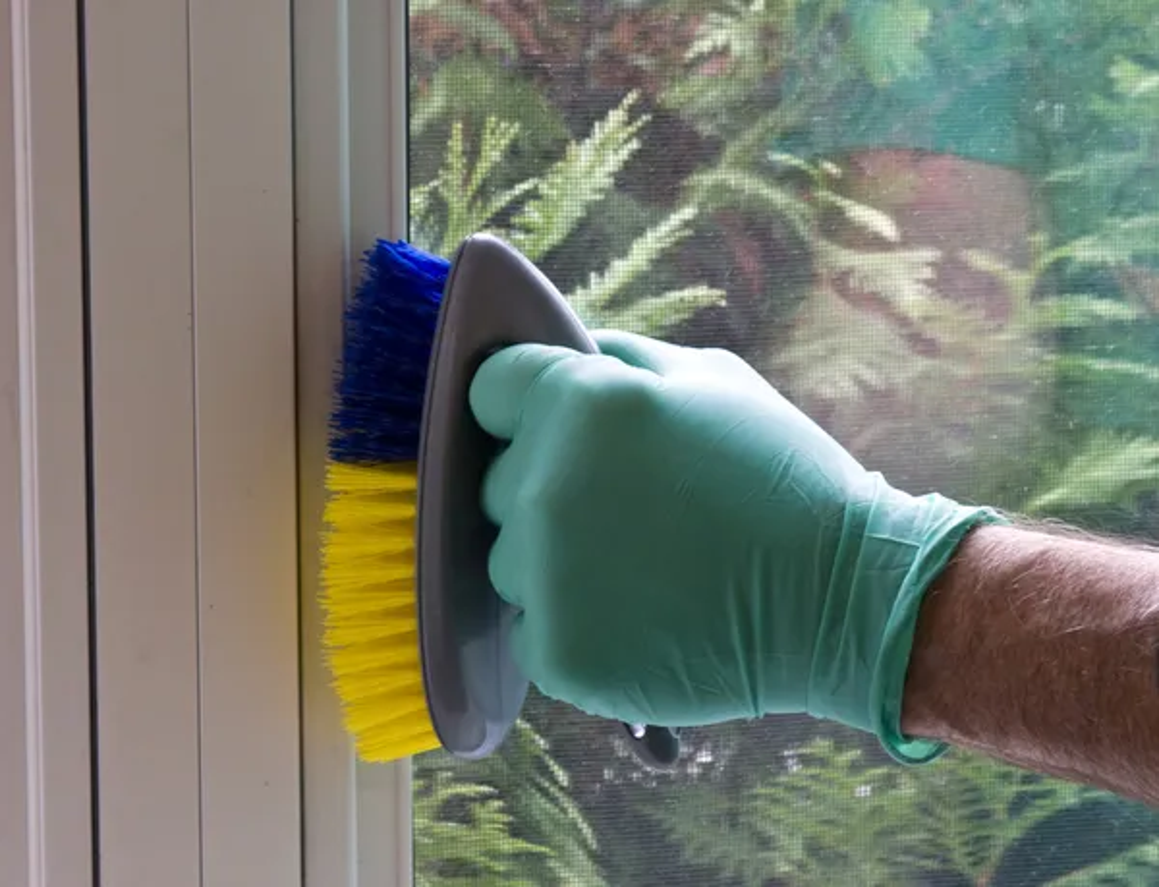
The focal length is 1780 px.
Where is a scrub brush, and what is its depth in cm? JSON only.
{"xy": [429, 505], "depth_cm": 50.1}
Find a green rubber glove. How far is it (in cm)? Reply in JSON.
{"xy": [700, 542], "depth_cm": 46.9}
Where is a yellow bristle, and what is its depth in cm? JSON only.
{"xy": [373, 607], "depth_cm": 51.9}
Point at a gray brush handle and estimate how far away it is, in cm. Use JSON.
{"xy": [458, 516], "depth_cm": 50.6}
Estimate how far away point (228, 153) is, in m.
0.52
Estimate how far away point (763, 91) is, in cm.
54.8
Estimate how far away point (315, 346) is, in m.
0.53
